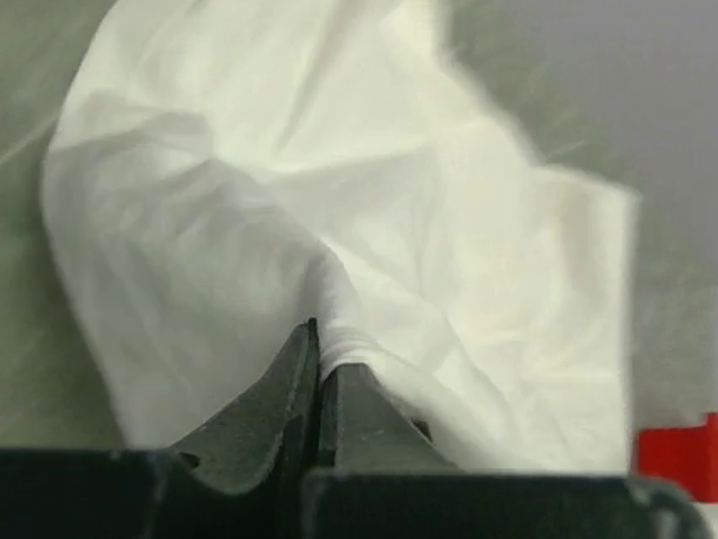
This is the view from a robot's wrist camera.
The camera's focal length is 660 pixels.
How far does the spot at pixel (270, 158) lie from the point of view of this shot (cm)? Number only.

33.3

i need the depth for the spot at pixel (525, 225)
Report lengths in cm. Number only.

48.8

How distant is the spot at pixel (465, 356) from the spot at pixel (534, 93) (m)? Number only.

0.307

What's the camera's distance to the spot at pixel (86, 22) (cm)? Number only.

28.4

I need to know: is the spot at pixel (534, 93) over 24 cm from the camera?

Yes.

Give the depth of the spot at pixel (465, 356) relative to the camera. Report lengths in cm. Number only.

38.5

